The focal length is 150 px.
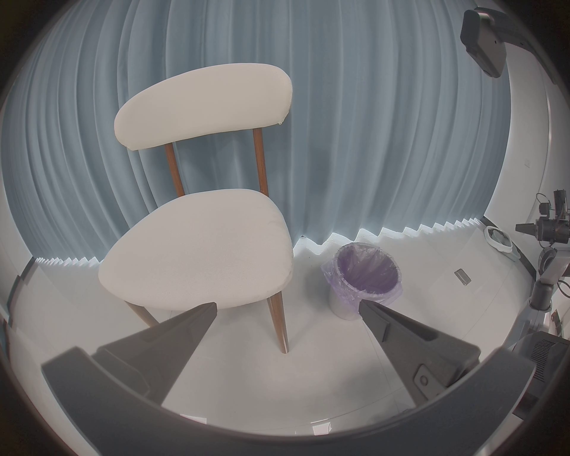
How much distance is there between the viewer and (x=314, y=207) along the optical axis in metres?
0.772

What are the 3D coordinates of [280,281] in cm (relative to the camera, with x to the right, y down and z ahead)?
(-0.5, 7.3, 21.0)

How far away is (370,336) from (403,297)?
10.76 inches

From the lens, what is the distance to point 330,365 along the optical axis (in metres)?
0.412

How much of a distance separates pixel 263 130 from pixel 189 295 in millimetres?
610

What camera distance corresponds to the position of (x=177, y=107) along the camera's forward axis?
294mm

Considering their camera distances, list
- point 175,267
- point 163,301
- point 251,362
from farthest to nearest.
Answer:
point 251,362
point 175,267
point 163,301

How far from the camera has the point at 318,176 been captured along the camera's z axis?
2.207 feet

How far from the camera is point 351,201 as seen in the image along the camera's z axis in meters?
0.784

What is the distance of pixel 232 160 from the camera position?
1.759 feet

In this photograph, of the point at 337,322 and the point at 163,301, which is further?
the point at 337,322

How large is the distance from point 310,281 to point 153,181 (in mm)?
872

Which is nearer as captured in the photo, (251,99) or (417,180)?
(251,99)

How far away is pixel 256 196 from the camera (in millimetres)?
418

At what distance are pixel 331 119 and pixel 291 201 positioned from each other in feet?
1.246

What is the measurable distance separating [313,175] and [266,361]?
2.573ft

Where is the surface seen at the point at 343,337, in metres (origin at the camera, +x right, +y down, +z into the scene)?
(0.225, 0.411, 0.491)

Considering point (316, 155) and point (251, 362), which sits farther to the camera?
point (316, 155)

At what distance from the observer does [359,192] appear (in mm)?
730

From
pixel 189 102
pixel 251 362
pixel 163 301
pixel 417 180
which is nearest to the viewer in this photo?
pixel 163 301

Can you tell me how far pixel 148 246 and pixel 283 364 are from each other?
0.545m

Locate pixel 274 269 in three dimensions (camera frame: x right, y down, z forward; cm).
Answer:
(-1.5, 5.7, 21.9)

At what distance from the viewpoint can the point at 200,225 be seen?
0.315 meters
